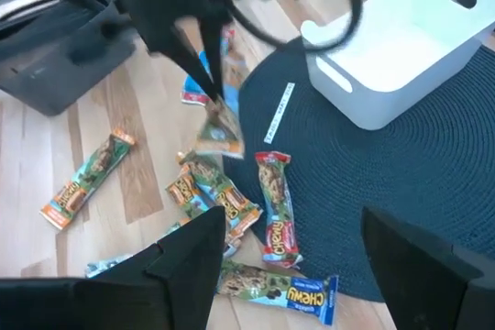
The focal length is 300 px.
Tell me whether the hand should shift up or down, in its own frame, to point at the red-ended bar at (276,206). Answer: Shift down.
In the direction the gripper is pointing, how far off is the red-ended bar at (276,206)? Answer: 17.9 centimetres along the approach axis.
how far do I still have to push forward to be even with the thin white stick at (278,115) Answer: Roughly 29.3 centimetres.
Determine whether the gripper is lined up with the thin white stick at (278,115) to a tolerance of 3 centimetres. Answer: Yes
